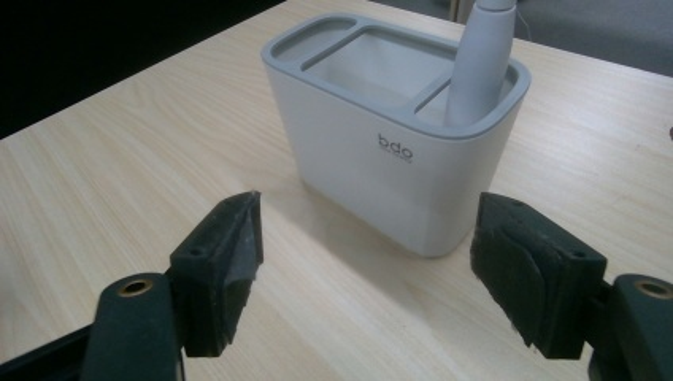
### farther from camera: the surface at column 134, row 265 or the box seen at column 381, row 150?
Of the two, the surface at column 134, row 265 and the box seen at column 381, row 150, the farther is the surface at column 134, row 265.

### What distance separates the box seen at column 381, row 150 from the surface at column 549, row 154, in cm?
The actual distance between the box seen at column 381, row 150 and the surface at column 549, row 154 is close to 18.7 centimetres.

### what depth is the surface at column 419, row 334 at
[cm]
The range from the camera to the surface at column 419, row 334 is 20.4 centimetres.

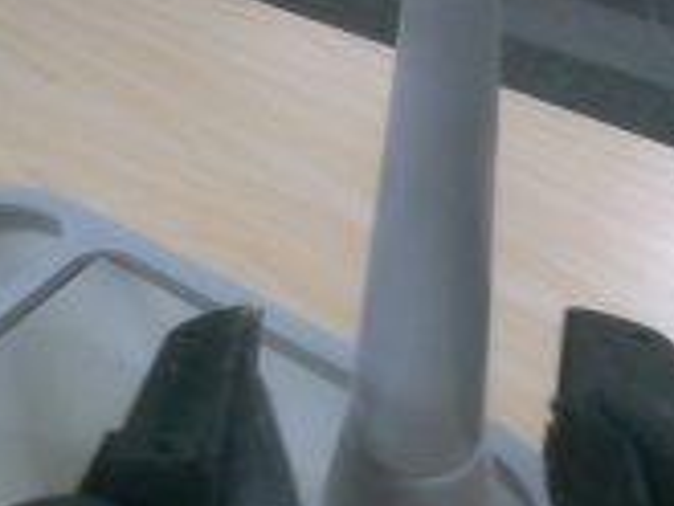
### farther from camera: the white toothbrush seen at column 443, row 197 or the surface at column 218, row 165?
Of the two, the white toothbrush seen at column 443, row 197 and the surface at column 218, row 165, the farther is the surface at column 218, row 165.

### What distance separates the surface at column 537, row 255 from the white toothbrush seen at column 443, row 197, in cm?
The actual distance between the surface at column 537, row 255 and the white toothbrush seen at column 443, row 197 is close to 25.3 centimetres.

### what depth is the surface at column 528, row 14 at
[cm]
The range from the camera to the surface at column 528, row 14 is 169.8 centimetres.

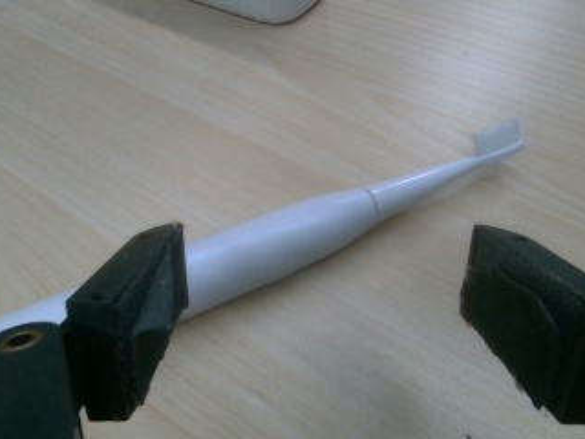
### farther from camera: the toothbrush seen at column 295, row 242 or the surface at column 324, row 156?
Of the two, the toothbrush seen at column 295, row 242 and the surface at column 324, row 156, the farther is the surface at column 324, row 156.

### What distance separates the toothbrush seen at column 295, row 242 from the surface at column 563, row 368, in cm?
The actual distance between the toothbrush seen at column 295, row 242 and the surface at column 563, row 368 is close to 9.4 centimetres.

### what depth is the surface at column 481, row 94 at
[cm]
The range from the camera to the surface at column 481, row 94 is 21.8 centimetres.

